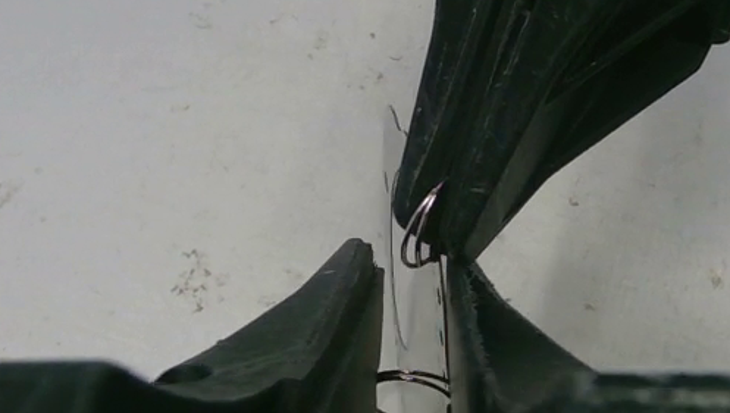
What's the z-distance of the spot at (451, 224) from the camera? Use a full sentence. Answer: Relative to the camera, the spot at (451, 224) sits at a depth of 0.119 metres.
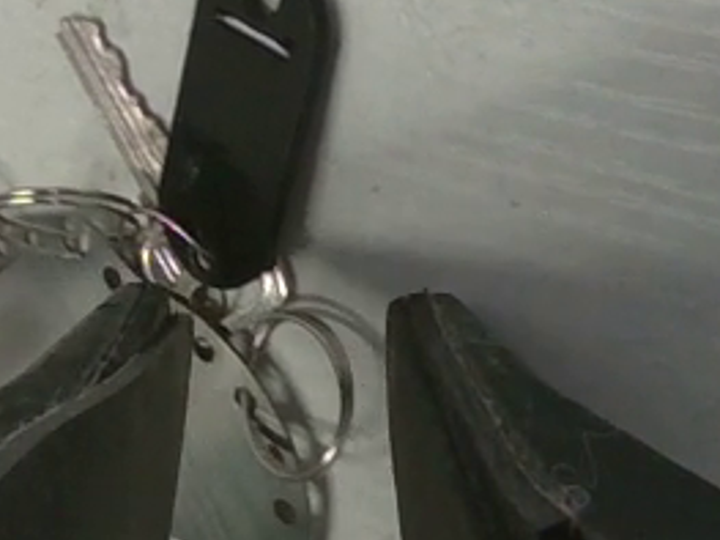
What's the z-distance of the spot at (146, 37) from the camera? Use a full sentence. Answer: Relative to the camera, the spot at (146, 37) sits at a depth of 0.166 metres.
